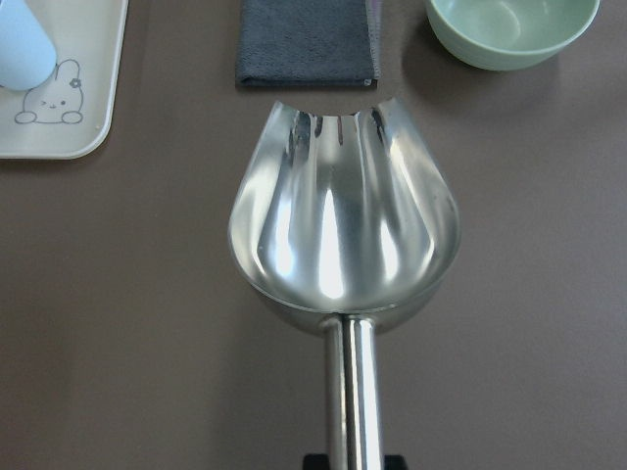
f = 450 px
**Question:** From this vantage point, how far off is the point at (499, 279)? Answer in centimeters.
**Answer:** 34.8 centimeters

**Question:** What's the spatial distance between the point at (146, 155) and the point at (272, 286)? Answer in centimeters.
**Answer:** 25.6 centimeters

**Question:** distance from camera to the point at (313, 192)? Answer in centimeters.
**Answer:** 19.1 centimeters

**Question:** quick check: the point at (272, 286) or the point at (146, 155) closer to cam?
**Answer:** The point at (272, 286)

**Question:** Is the point at (352, 211) less than 12 centimeters from the camera?
**Answer:** No

